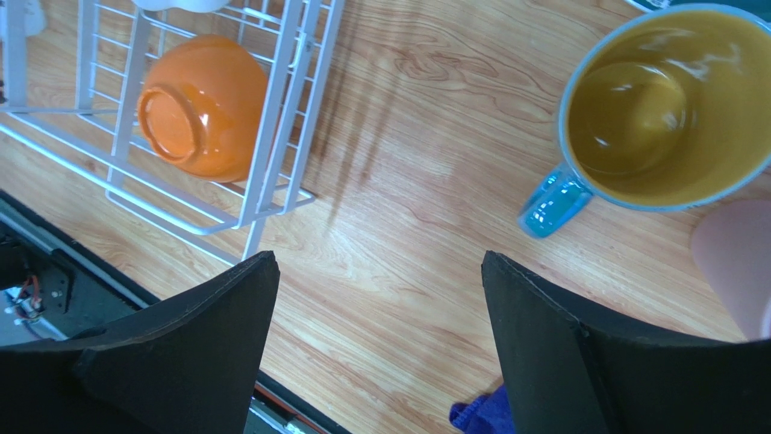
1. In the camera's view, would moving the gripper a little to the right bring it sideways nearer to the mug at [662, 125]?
yes
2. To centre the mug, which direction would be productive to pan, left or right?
right
